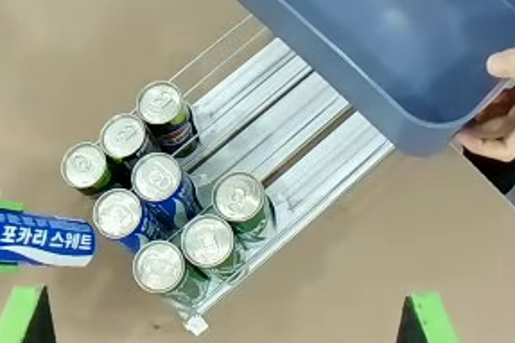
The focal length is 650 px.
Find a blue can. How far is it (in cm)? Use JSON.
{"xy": [162, 182], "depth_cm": 64.5}
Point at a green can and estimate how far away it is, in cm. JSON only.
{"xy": [162, 270], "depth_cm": 61.2}
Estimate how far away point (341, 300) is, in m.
0.71
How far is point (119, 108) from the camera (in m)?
0.85
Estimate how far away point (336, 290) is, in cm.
71.2
